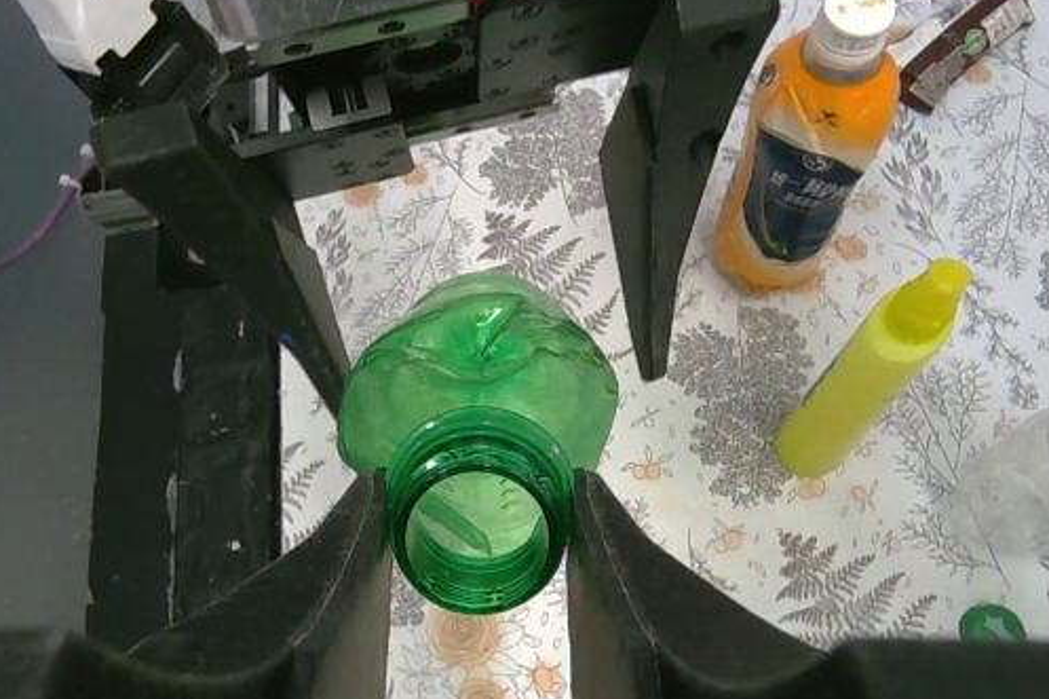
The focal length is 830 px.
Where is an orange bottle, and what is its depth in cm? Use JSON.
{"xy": [824, 106], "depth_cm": 37.2}
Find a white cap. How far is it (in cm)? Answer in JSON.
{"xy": [857, 11], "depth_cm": 34.0}
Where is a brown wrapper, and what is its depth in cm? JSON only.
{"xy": [993, 15], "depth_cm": 57.0}
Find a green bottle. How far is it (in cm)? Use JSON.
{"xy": [516, 366], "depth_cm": 16.7}
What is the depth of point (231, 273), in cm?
20.9
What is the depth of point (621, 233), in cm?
24.7
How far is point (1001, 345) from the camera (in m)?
0.508
